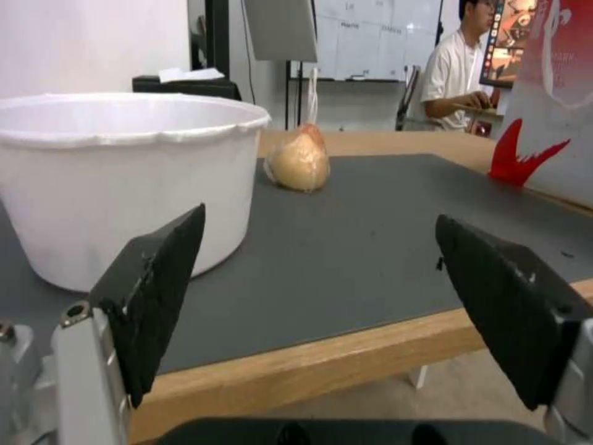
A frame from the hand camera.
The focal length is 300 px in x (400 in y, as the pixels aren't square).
For my depth test, please say which of pixel 493,264 and pixel 576,34 is the farther object.
Pixel 576,34

Pixel 509,30 is further than pixel 508,152 by how much, in inches?
33.2 inches

which is deeper pixel 172,202 or pixel 107,164
Pixel 172,202

Tell me the distance from the viewpoint to pixel 559,57. In inches, please.
17.1 inches

What's the straight distance from pixel 509,30 over to pixel 576,34, in inches?
47.6 inches

How much is the distance from pixel 493,264 to pixel 107,164, in inches?
8.7 inches

